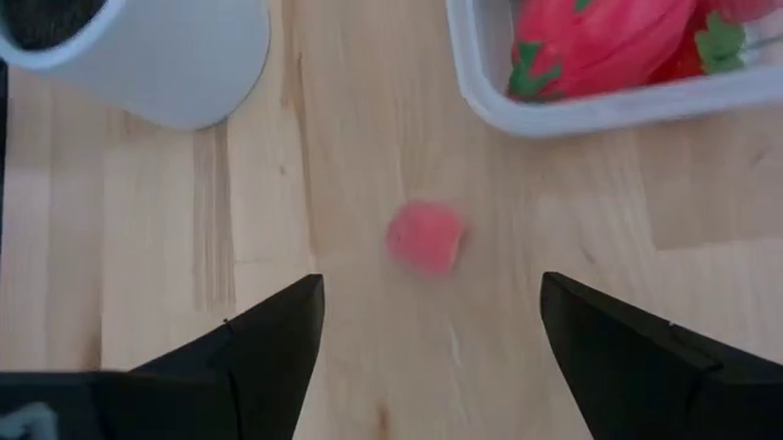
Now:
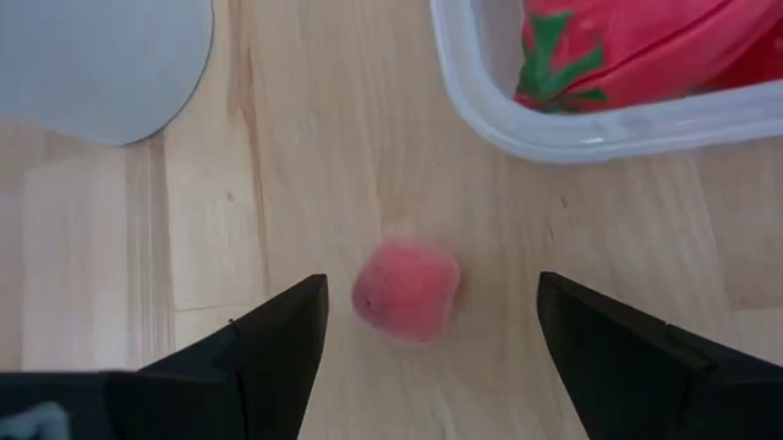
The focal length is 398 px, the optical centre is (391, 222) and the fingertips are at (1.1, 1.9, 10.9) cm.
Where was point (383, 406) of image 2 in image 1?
[405, 323]
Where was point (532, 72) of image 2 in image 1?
[517, 79]
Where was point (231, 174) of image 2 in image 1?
[284, 153]
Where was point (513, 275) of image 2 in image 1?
[503, 230]
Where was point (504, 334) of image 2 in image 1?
[496, 273]
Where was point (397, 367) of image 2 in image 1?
[416, 291]
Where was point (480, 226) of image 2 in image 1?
[479, 193]
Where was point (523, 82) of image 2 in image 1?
[511, 85]
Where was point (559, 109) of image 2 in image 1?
[537, 102]
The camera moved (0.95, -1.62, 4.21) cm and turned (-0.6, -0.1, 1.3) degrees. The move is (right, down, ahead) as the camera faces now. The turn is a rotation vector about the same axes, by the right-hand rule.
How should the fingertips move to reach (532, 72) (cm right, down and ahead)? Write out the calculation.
Same point in image 1: (517, 79)
Lens distortion: small
Without the rotation = (517, 79) rotated by (0.6, 0.1, -1.3) degrees = (515, 71)
Parallax in x = 515 - 532 = -17 px
Pixels from centre = 515 - 391 = 124 px
Depth = (focal length * move right - pixels from centre * move ahead) / parallax = (398 * 0.95 - 124 * 4.21) / (-17) = (378.1 - 522.04) / (-17) = -143.94 / (-17) = 8.5 cm
Right of the camera = (x - centre x) * depth / focal length = (532 - 391) * 8.5 / 398 = 3.0 cm
Down from the camera = (y - centre y) * depth / focal length = (72 - 222) * 8.5 / 398 = -3.2 cm
From the fingertips = (right, down, depth) - fingertips = (3.0, -3.2, 8.5) - (1.1, 1.9, 10.9) = (1.9, -5.1, -2.4) cm
Would closing now pinch that exact spot? no
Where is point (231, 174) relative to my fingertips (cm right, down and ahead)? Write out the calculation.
Same point in image 1: (284, 153)
Lens distortion: small
Without the rotation = (284, 153) rotated by (0.6, 0.1, -1.3) degrees = (283, 151)
Parallax in x = 283 - 231 = 52 px
Pixels from centre = 283 - 391 = -108 px
Depth = (focal length * move right - pixels from centre * move ahead) / parallax = (398 * 0.95 - (-108) * 4.21) / 52 = (378.1 - (-454.68)) / 52 = 832.78 / 52 = 16.0 cm
Right of the camera = (x - centre x) * depth / focal length = (231 - 391) * 16.0 / 398 = -6.4 cm
Down from the camera = (y - centre y) * depth / focal length = (174 - 222) * 16.0 / 398 = -1.9 cm
From the fingertips = (right, down, depth) - fingertips = (-6.4, -1.9, 16.0) - (1.1, 1.9, 10.9) = (-7.5, -3.8, 5.1) cm
Would closing now pinch that exact spot? no
